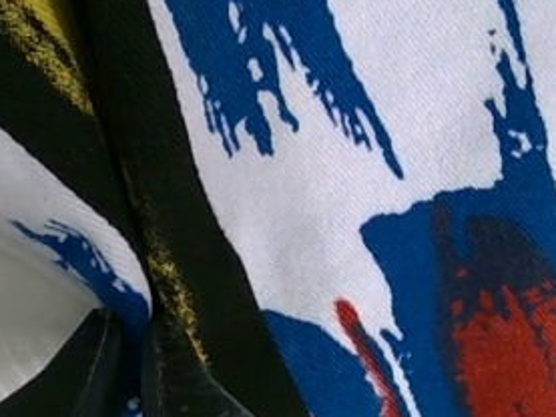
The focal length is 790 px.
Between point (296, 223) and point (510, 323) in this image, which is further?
point (510, 323)

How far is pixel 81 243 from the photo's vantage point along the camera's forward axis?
0.13 m

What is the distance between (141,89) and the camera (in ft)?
0.41

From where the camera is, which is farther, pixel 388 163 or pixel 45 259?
pixel 388 163

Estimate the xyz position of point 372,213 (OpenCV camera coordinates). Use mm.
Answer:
(18, 1, 157)

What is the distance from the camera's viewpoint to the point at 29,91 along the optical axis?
116 mm

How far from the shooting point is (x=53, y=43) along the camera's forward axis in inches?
4.60

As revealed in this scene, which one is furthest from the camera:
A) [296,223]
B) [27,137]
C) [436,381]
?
[436,381]

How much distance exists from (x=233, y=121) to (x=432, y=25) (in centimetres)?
4.2

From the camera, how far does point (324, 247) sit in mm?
154

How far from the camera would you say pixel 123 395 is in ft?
0.43

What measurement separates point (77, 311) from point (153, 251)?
0.070 ft

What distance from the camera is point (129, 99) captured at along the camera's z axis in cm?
12.5

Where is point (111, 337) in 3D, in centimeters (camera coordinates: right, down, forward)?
(-2.7, 2.1, 12.4)

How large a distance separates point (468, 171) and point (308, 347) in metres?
0.05

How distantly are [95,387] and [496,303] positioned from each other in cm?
10.5

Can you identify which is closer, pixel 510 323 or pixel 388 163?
pixel 388 163

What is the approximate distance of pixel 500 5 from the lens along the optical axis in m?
0.15

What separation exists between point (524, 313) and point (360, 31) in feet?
0.25

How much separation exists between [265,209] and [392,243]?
30 millimetres

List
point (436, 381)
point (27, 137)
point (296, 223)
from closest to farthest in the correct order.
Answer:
point (27, 137), point (296, 223), point (436, 381)

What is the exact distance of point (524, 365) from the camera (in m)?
0.19

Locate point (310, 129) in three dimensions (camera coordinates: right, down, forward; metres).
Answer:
(0.005, -0.014, 0.145)
